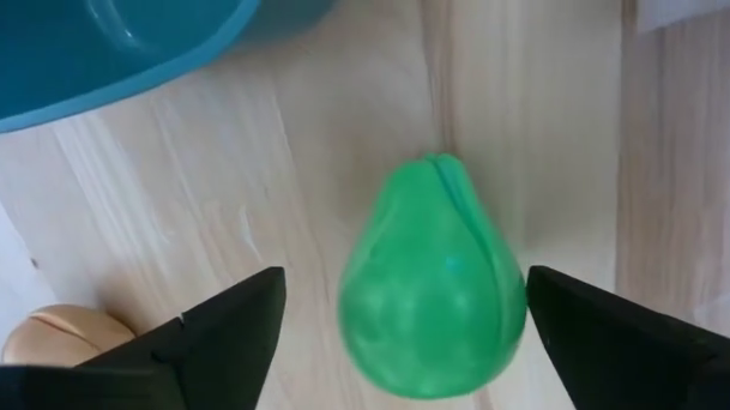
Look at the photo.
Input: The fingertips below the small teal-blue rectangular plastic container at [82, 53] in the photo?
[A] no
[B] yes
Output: [B] yes
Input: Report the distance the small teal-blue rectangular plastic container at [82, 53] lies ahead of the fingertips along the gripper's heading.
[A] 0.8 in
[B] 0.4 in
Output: [A] 0.8 in
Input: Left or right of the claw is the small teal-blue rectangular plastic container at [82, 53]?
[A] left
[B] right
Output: [A] left
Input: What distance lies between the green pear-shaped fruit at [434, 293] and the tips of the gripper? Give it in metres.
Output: 0.016 m
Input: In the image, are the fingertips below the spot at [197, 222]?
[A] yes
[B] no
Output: [A] yes
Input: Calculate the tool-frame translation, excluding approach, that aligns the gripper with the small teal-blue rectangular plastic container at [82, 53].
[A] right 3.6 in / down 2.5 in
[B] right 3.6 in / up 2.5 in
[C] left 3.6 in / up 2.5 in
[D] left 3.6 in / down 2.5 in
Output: [C] left 3.6 in / up 2.5 in
